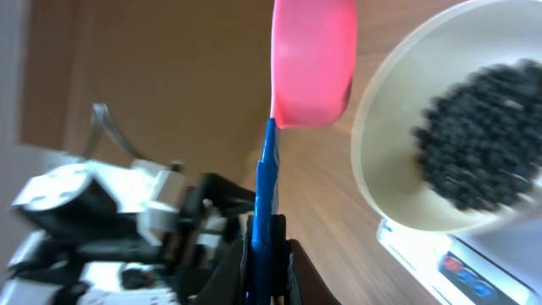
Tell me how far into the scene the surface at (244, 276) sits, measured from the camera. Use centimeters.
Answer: 8 centimeters
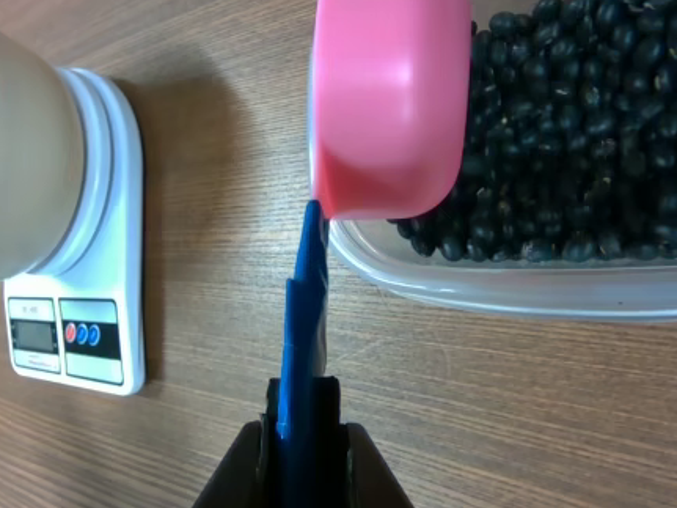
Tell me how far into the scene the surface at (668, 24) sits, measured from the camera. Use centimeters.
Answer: 16 centimeters
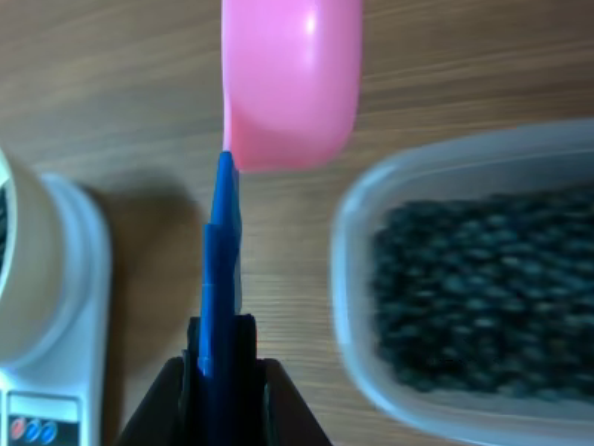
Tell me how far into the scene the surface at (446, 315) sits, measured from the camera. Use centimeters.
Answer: 23 centimeters
